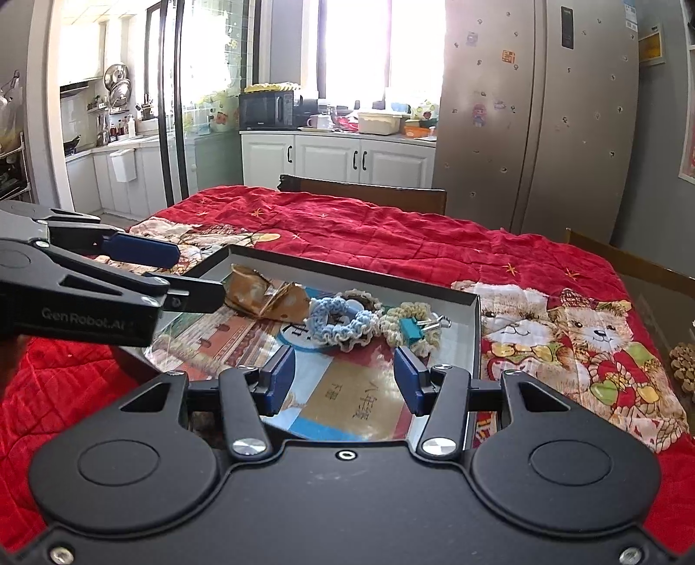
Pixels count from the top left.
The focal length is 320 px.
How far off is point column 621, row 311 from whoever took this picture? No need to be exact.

334 mm

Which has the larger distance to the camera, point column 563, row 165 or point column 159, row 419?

Point column 563, row 165

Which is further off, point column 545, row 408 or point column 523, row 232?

Point column 523, row 232

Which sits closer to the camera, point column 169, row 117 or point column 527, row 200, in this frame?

Point column 527, row 200

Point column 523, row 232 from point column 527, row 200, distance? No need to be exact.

145 mm

